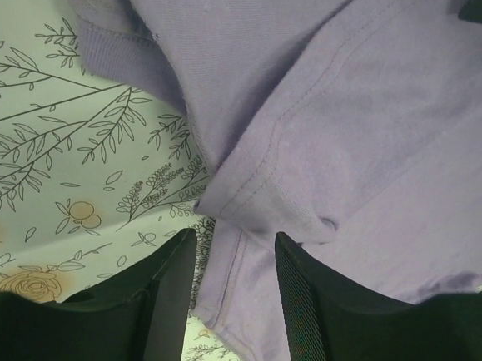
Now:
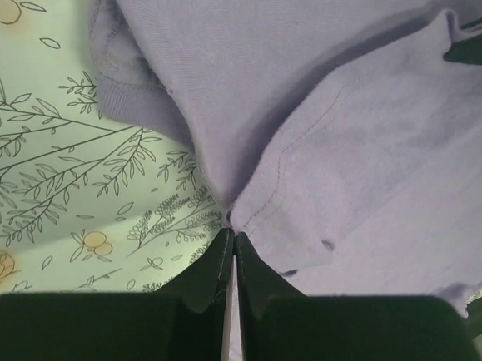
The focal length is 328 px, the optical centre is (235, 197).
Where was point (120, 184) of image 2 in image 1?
[107, 149]
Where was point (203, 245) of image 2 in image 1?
[199, 221]
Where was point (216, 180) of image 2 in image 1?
[210, 146]
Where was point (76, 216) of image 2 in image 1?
[60, 184]
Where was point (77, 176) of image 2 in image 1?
[59, 139]
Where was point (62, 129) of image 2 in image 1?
[42, 84]
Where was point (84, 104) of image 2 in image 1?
[65, 57]
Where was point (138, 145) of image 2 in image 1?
[126, 107]
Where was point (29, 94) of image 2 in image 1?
[2, 42]
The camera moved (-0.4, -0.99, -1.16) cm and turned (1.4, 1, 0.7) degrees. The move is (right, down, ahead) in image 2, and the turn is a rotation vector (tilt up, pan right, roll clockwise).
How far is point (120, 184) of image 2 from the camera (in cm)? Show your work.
Match in image 1: (107, 149)
Lens distortion: small
Without the rotation = (107, 149) rotated by (-1.4, -1, -0.7) degrees = (100, 158)
Shift in y = 158 − 184 = -26 px
Pixels from centre = 158 − 197 = -39 px
Depth = (focal length × move down − pixels from centre × move ahead) / shift = (328 × (-0.99) − (-39) × (-1.16)) / (-26) = (-324.72 − 45.24) / (-26) = -369.96 / (-26) = 14.2 cm
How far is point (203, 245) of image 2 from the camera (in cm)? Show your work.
Match in image 1: (199, 221)
Lens distortion: small
Without the rotation = (199, 221) rotated by (-1.4, -1, -0.7) degrees = (193, 230)
Shift in y = 230 − 245 = -15 px
Pixels from centre = 230 − 197 = 33 px
Depth = (focal length × move down − pixels from centre × move ahead) / shift = (328 × (-0.99) − 33 × (-1.16)) / (-15) = (-324.72 − (-38.28)) / (-15) = -286.44 / (-15) = 19.1 cm
